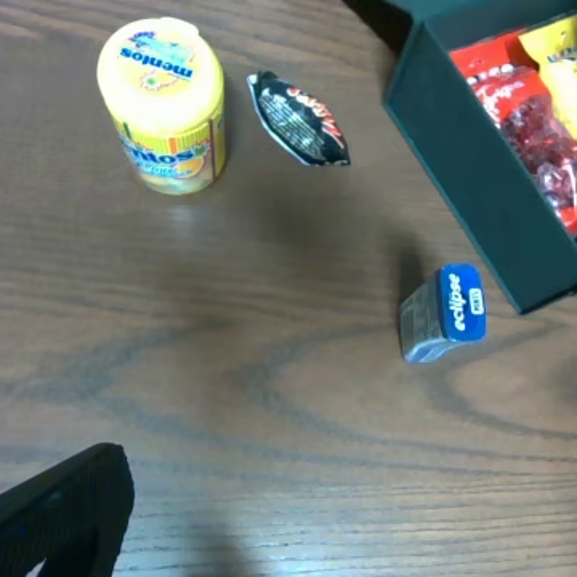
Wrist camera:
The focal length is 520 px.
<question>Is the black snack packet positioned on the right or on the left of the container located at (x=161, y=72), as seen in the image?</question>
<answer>right</answer>
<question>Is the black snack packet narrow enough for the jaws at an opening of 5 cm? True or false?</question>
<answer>true</answer>
